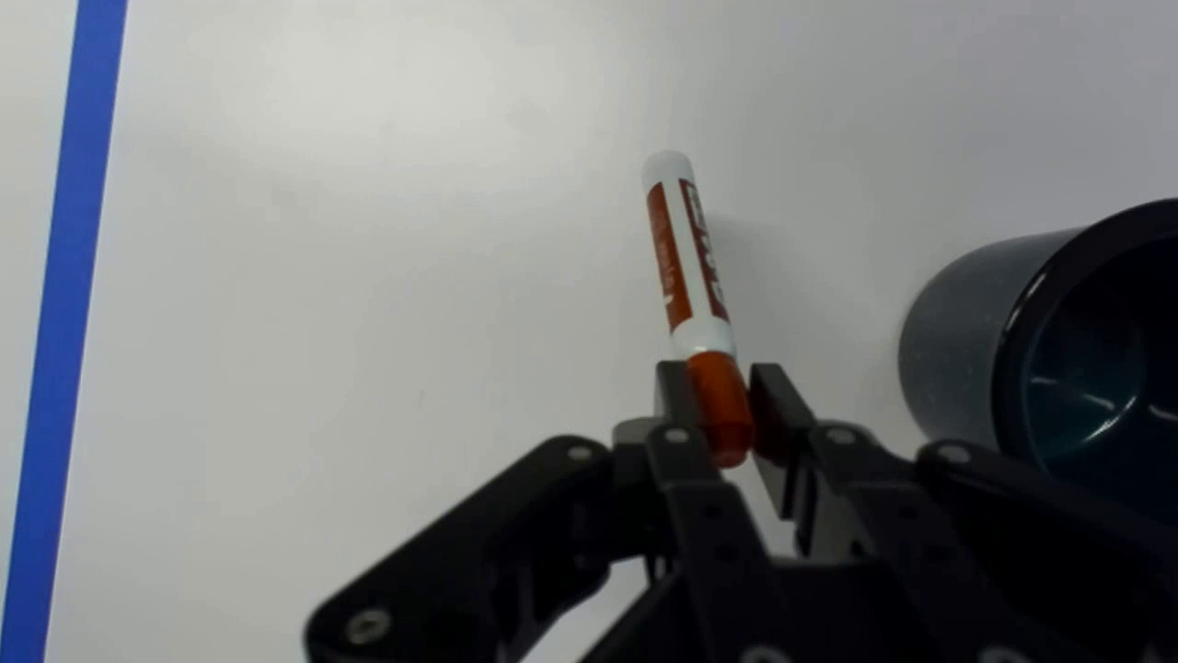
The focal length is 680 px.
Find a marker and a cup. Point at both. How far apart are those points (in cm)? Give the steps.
Marker: pixel (686, 250), depth: about 19.8 cm
Cup: pixel (956, 340), depth: about 21.8 cm
Offset in the image plane: about 9.4 cm
Depth offset = 21.8 - 19.8 = 2.0 cm
Straight-line distance = sqrt(offset in the image plane^2 + depth offset^2) = sqrt(9.4^2 + 2.0^2) = 9.6 cm
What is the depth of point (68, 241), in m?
0.314
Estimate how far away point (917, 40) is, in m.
0.271
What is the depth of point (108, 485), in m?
0.320
